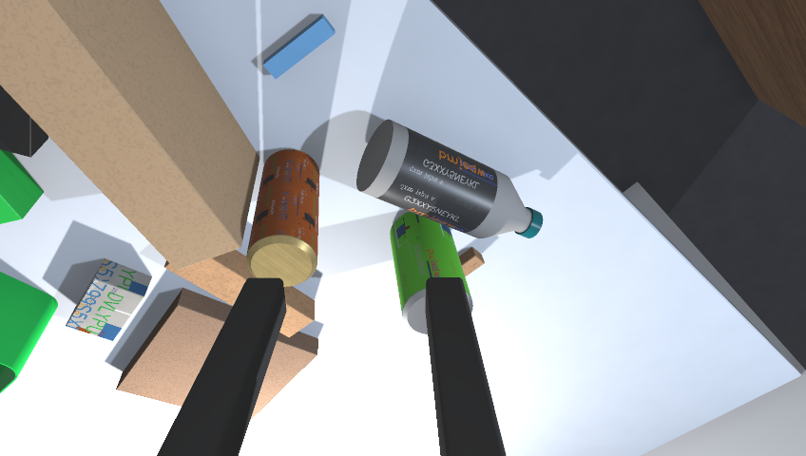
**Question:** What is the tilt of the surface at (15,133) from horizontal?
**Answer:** Approximately 0 degrees

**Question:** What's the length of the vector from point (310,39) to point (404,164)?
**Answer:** Approximately 12.4 centimetres

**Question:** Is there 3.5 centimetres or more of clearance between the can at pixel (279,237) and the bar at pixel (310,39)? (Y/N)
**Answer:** Y

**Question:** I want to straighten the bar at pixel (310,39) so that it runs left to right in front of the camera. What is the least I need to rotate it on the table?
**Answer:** Approximately 34 degrees

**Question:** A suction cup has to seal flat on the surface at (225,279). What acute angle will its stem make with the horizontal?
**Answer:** Approximately 90 degrees

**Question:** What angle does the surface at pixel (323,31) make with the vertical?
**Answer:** Approximately 90 degrees

